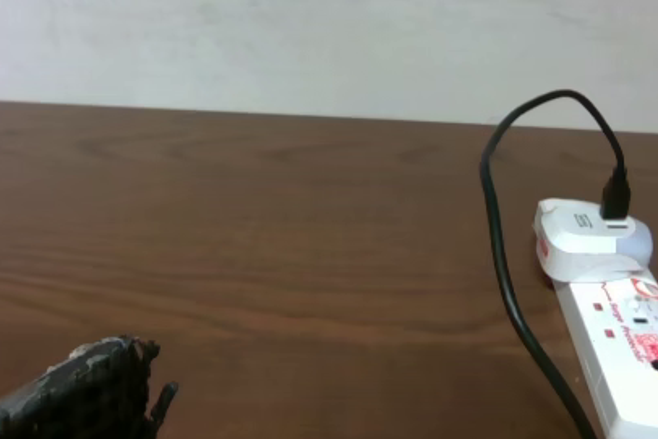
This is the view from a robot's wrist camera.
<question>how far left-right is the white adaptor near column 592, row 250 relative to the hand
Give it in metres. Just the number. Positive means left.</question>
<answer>-0.121</answer>
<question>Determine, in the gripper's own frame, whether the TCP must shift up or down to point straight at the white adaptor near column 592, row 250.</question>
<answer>down</answer>
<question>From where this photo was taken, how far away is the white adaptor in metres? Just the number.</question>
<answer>0.331</answer>
